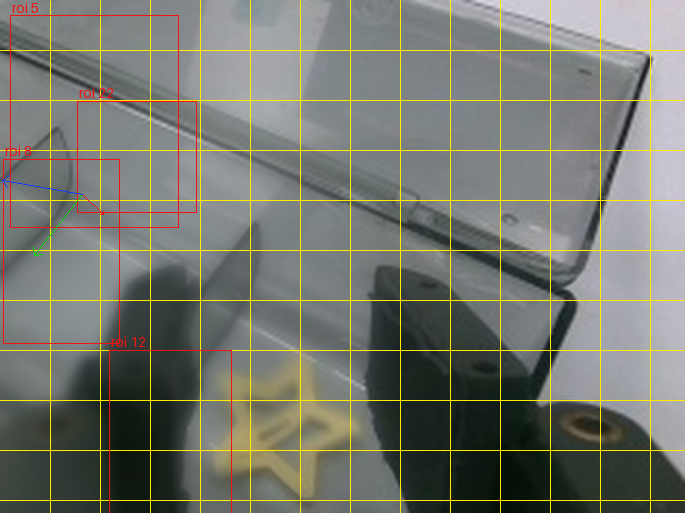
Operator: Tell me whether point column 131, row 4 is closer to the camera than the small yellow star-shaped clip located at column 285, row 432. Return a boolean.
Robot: false
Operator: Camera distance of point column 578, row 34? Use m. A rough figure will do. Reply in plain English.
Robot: The camera is 0.23 m from point column 578, row 34.
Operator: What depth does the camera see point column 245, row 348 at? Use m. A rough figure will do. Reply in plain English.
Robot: I'd estimate 0.15 m.
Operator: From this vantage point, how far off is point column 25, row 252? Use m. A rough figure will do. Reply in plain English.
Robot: 0.16 m.
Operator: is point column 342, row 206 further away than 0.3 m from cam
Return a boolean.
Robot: false
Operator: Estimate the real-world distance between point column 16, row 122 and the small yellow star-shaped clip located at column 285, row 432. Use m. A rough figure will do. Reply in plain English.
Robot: About 0.11 m, straight-line.
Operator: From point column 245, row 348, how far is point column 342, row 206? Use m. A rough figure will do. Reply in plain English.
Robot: Straight line: 0.04 m.
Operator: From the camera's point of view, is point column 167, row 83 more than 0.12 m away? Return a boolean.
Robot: true
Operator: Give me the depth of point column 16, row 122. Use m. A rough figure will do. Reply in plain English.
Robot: It's roughly 0.17 m from the lens.
